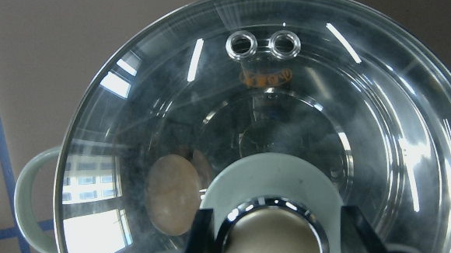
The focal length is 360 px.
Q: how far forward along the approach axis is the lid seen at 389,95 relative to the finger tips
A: 4.8 cm more.
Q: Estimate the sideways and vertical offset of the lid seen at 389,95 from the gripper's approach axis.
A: Move the gripper 6.6 cm right and 5.4 cm up.
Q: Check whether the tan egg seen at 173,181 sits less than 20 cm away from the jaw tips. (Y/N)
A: Y
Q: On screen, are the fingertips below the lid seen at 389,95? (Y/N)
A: Y.
